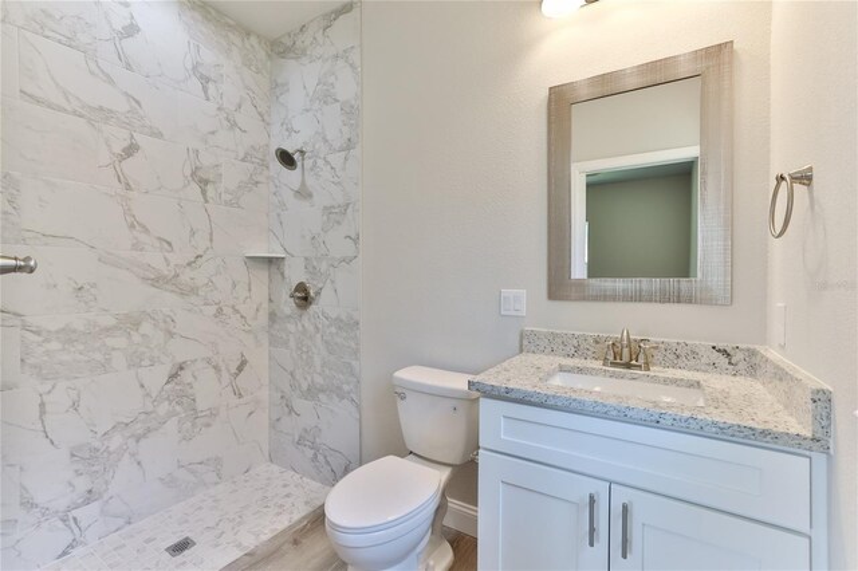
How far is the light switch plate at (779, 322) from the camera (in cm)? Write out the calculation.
Edges: (779, 302), (779, 347)
True span ≈ 12.6 cm
Apparent span = 347 - 302 = 45 px
Focal length ≈ 390 px
Distance = focal length · true span / apparent span = 390 · 12.6 / 45 = 109.2 cm
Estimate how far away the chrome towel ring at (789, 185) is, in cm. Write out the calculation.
Edges: (811, 165), (772, 238)
True span ≈ 19.7 cm
Apparent span = √((811 - 772)² + (238 - 165)²) = 83 px
Distance = focal length · true span / apparent span = 390 · 19.7 / 83 = 92.6 cm
